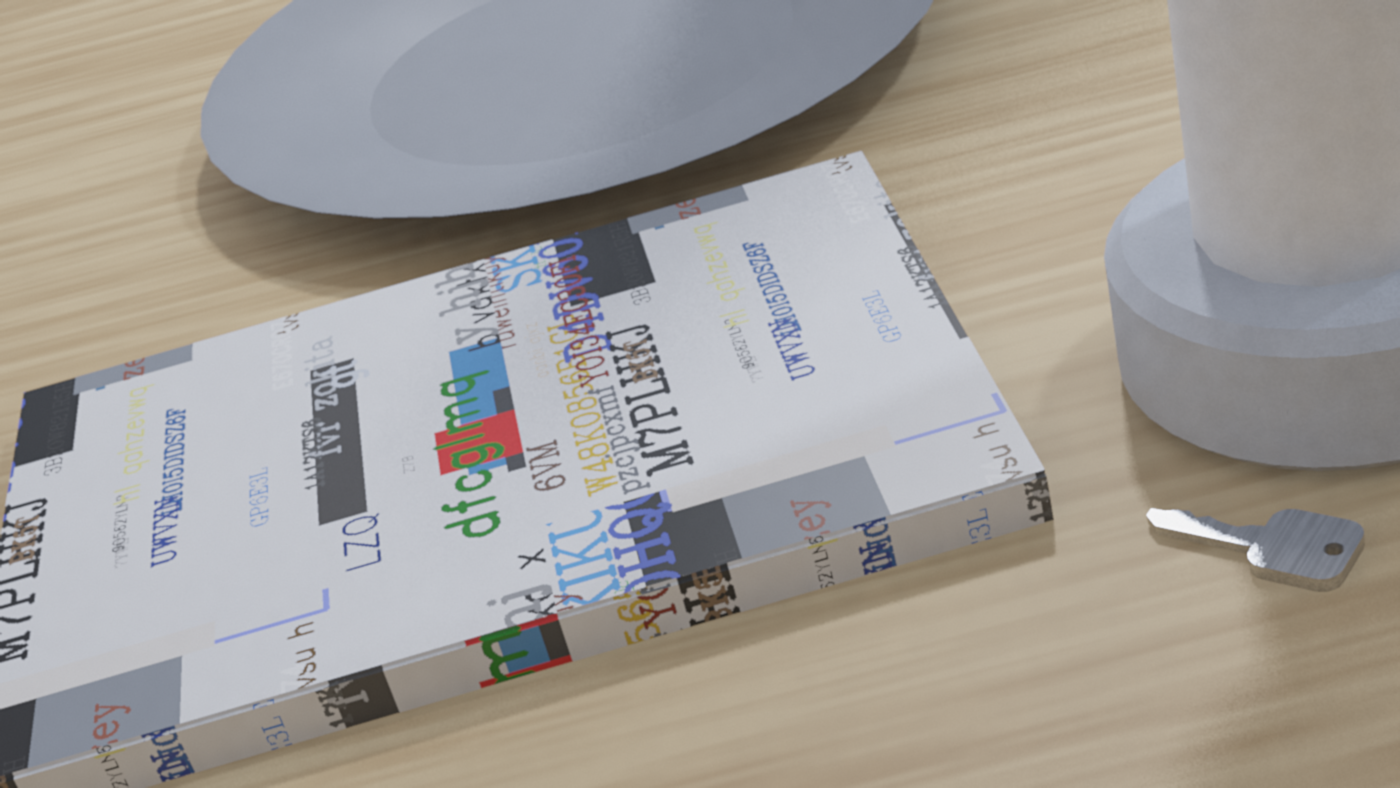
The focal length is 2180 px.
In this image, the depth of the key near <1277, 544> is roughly 42.5 centimeters.
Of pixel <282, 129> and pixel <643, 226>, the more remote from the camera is pixel <282, 129>.
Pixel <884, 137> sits 60.6 centimeters from the camera.
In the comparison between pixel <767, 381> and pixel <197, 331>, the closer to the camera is pixel <767, 381>.
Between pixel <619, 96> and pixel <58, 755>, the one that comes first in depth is pixel <58, 755>.
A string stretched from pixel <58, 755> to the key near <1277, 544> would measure 24.6 centimeters.
